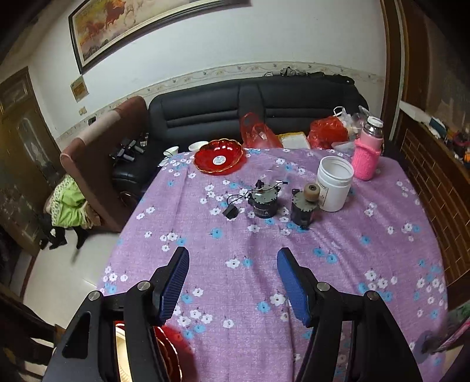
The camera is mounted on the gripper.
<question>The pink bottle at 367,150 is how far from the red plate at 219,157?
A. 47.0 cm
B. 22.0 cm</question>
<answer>A.</answer>
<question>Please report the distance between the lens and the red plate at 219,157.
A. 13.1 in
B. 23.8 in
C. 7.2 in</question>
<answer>B.</answer>
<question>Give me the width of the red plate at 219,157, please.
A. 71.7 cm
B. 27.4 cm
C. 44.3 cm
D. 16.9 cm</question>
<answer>D.</answer>
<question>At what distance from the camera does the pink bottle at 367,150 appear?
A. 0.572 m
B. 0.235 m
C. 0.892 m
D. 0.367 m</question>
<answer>D.</answer>
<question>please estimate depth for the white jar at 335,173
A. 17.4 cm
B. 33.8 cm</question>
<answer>B.</answer>
